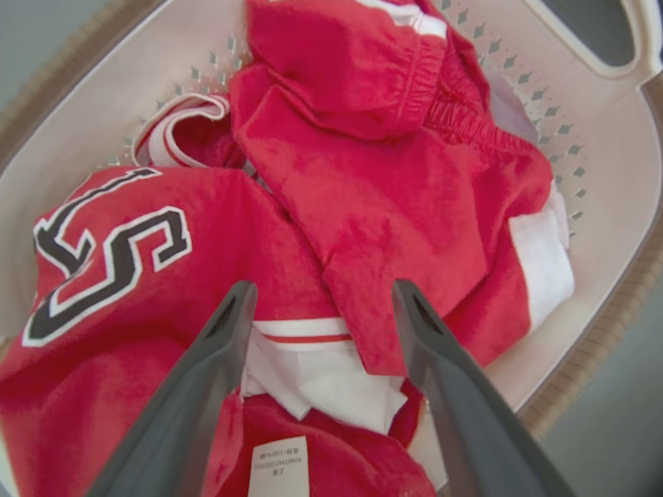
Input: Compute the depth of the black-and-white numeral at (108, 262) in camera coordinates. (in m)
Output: Its depth is about 0.127m.
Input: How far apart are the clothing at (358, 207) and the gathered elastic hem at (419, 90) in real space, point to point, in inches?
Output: Straight line: 2.4in.
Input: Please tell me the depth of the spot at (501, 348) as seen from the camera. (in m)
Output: It's roughly 0.154m from the lens.
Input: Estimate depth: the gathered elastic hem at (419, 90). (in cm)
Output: 15.8cm from the camera.
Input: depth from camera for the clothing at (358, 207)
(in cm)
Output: Looks like 15.5cm.
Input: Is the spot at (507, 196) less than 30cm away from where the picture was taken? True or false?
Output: True
